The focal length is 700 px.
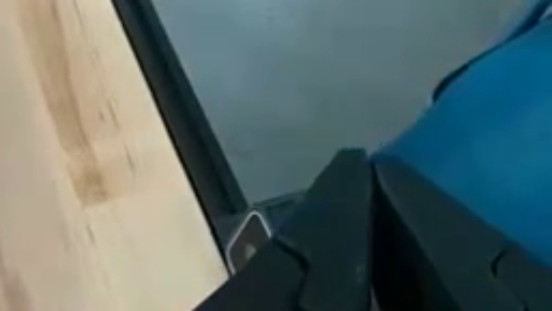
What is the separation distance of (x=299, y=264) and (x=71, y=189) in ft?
0.88

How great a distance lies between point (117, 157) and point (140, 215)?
33 mm

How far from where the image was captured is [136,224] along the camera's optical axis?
1.052 ft

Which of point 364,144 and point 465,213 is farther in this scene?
point 364,144

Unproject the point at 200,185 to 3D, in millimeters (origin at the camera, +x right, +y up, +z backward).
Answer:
(-35, -13, -337)

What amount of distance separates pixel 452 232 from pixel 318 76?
1464 millimetres

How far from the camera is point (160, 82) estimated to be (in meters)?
0.36

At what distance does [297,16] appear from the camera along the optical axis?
63.58 inches

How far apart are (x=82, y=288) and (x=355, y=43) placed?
1.38 metres

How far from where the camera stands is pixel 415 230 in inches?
3.11

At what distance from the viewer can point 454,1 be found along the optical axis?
179.7 centimetres

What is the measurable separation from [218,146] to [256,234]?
0.08 meters

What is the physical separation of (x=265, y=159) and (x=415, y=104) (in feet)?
1.31

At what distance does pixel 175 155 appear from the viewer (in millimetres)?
344

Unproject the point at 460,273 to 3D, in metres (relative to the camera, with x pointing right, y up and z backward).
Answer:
(0.018, -0.011, -0.069)

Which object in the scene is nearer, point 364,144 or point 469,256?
point 469,256

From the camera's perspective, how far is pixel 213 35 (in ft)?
5.00

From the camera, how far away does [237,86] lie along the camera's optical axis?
1459mm

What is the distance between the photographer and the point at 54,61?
35.6cm

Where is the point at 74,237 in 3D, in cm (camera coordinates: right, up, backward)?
(-8.7, -3.4, -31.0)
